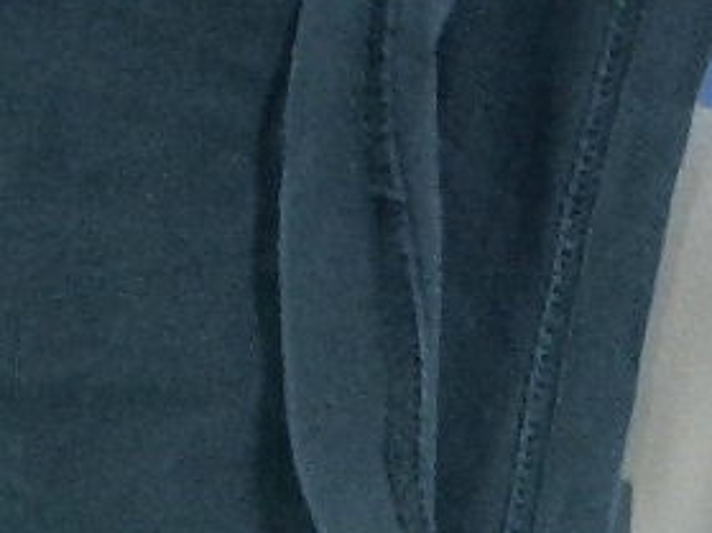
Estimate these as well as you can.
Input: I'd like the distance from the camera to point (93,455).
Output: Its depth is about 19.7 cm.
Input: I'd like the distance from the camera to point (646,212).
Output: Its depth is about 20.6 cm.
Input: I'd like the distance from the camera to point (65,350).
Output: Its depth is about 19.7 cm.
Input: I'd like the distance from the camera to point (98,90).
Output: Its depth is about 19.8 cm.
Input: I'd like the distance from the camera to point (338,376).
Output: Its depth is about 20.1 cm.
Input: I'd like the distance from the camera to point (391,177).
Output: Its depth is about 20.1 cm.
